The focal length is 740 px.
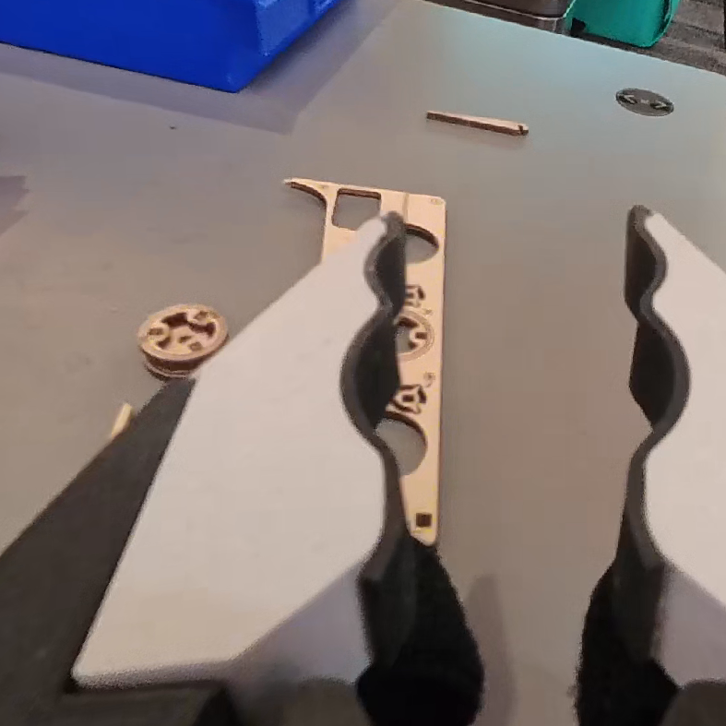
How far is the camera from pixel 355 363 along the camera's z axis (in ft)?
0.327

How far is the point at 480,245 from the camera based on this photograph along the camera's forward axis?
0.986 ft

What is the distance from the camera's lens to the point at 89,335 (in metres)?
0.263

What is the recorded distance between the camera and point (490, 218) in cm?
31.5

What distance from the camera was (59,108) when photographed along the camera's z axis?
1.198ft
